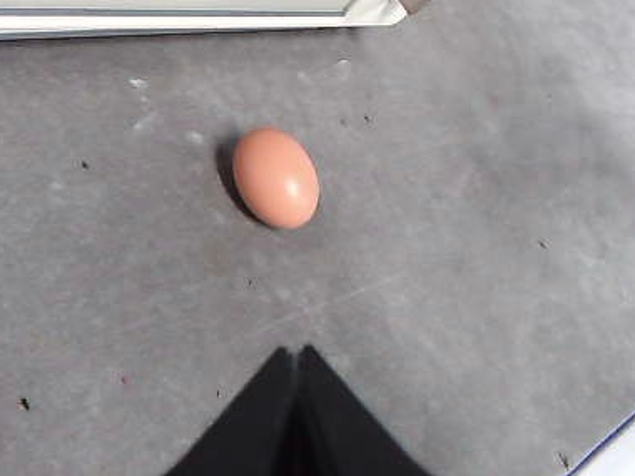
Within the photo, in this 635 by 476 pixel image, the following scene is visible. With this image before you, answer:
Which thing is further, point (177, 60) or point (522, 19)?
point (522, 19)

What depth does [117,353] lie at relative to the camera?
341 millimetres

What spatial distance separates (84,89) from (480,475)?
0.989ft

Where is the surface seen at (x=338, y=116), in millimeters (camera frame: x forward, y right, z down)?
(508, 14, -82)

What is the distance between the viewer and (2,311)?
1.049 ft

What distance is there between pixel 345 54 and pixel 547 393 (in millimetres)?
269

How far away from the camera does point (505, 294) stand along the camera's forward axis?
522 millimetres

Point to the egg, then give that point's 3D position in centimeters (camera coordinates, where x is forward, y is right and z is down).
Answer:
(276, 179), at (40.3, -2.2, -3.1)

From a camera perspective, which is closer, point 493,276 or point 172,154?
point 172,154

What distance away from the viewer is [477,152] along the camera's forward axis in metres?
0.583

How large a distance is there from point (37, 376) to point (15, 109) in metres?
0.134

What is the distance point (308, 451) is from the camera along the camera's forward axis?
105 mm

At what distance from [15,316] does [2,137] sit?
0.090 m

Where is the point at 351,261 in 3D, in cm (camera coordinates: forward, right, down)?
(45.3, 2.0, 1.4)

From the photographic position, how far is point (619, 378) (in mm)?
550

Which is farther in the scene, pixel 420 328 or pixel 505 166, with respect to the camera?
pixel 505 166

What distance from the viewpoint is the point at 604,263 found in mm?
612

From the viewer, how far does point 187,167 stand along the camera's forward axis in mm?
412
